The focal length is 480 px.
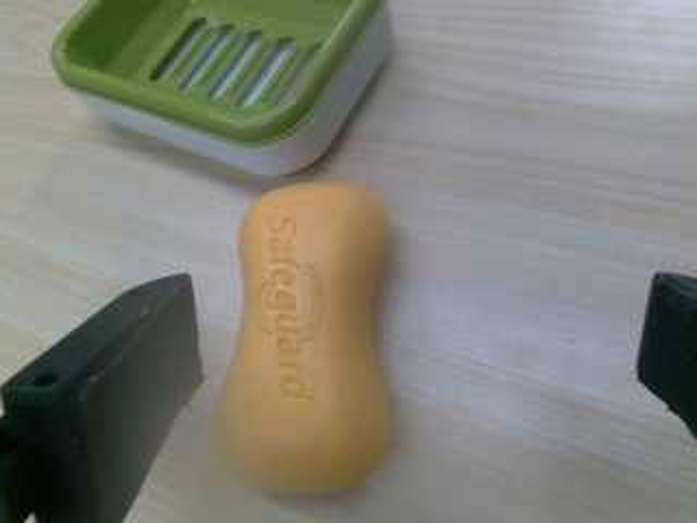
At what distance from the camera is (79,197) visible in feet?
0.72

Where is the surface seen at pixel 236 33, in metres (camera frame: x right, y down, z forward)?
(-0.052, -0.107, 0.225)

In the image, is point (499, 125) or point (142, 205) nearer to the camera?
point (499, 125)

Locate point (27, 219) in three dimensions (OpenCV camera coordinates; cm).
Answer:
(-14.5, -1.9, 22.1)

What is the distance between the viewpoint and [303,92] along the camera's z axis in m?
0.16

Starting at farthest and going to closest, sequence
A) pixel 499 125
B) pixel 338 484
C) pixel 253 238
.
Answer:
pixel 499 125 → pixel 253 238 → pixel 338 484

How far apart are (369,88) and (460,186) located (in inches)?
2.49

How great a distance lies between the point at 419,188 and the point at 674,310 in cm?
10.7

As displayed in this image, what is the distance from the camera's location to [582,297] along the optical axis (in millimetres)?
146

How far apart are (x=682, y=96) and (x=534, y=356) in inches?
4.38

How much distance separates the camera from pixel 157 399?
8.0cm

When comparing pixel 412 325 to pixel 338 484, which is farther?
pixel 412 325

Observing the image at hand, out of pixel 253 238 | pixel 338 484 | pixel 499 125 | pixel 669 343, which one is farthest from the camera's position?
pixel 499 125

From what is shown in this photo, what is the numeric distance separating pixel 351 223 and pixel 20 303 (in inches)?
5.87

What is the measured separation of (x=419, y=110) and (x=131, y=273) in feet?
0.43

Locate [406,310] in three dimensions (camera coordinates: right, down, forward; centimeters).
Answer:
(2.0, 1.7, 15.9)

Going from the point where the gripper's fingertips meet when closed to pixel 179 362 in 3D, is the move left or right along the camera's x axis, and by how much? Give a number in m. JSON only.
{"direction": "left", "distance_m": 0.045}

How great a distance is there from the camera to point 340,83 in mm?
172

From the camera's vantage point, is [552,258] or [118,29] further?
[118,29]

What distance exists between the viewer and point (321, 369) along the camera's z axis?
0.13m

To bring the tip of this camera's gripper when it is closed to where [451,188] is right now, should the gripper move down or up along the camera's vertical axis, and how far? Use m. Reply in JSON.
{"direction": "up", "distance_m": 0.033}

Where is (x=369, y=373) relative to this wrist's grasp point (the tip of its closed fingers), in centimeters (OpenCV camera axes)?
(-0.9, 2.5, 2.0)

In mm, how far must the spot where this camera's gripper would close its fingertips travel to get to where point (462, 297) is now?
50

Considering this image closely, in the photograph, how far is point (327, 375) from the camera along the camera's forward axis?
0.414ft

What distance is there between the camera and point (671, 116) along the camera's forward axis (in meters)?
0.16

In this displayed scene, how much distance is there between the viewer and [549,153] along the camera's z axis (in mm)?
168

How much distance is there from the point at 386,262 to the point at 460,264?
0.03 meters
